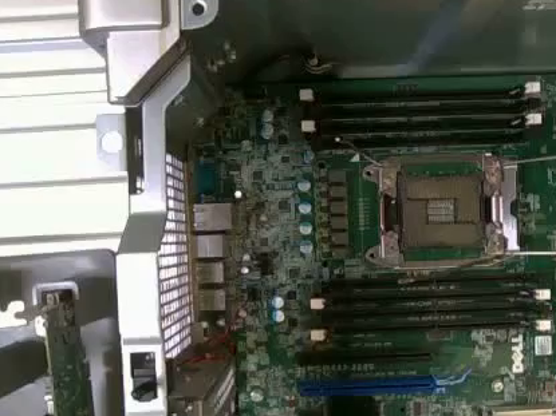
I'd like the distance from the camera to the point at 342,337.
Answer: Roughly 35.0 centimeters from the viewpoint.
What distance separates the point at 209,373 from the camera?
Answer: I'd say 28.9 centimeters.
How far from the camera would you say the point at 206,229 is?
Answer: I'd estimate 33.2 centimeters.
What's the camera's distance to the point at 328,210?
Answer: That's 35.5 centimeters.
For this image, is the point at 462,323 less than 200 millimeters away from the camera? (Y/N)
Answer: N
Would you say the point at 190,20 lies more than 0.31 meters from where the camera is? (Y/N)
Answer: N
